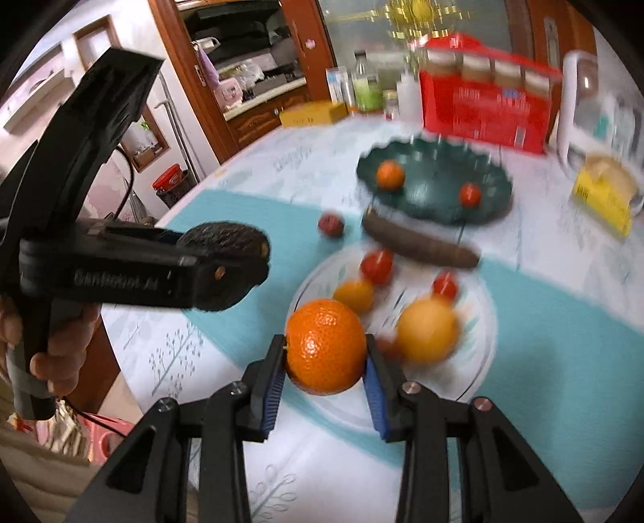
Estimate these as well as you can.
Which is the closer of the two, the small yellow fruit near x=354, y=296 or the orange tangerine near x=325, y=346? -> orange tangerine
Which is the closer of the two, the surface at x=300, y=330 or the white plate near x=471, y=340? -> surface at x=300, y=330
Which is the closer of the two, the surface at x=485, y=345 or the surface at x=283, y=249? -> surface at x=485, y=345
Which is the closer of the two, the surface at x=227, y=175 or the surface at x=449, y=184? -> surface at x=449, y=184
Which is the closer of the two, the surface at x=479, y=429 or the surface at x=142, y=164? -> surface at x=479, y=429
